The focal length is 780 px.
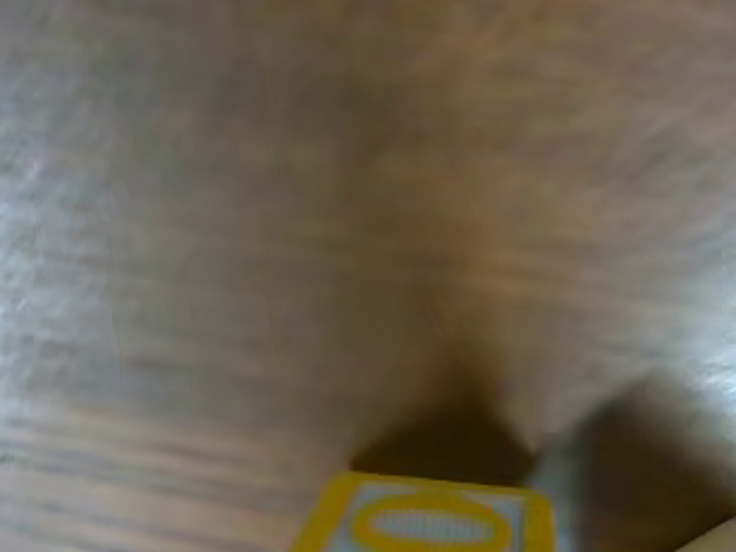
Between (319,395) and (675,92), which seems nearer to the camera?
(675,92)

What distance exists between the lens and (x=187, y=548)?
0.408 feet

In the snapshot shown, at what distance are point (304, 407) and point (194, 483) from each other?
0.03 metres

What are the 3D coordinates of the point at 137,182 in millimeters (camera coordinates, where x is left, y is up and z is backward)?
(26, 11, -92)

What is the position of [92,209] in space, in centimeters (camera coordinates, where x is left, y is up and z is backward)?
(3.3, 0.8, -9.5)

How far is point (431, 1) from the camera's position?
0.08 m

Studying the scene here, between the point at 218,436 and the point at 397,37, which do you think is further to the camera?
the point at 218,436

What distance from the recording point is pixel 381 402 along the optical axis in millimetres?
103

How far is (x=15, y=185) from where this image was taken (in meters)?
0.10

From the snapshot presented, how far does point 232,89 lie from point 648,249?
4.9 cm

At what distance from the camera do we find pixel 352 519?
0.302 feet

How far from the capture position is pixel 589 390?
0.319ft

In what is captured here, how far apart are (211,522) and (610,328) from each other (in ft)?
0.23

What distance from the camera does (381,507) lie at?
95 mm

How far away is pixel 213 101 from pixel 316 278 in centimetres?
2.4

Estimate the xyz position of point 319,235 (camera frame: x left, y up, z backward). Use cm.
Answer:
(0.6, 0.5, -9.2)

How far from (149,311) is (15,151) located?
0.02 metres

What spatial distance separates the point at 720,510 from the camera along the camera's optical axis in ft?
0.34

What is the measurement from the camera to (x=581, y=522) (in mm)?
109
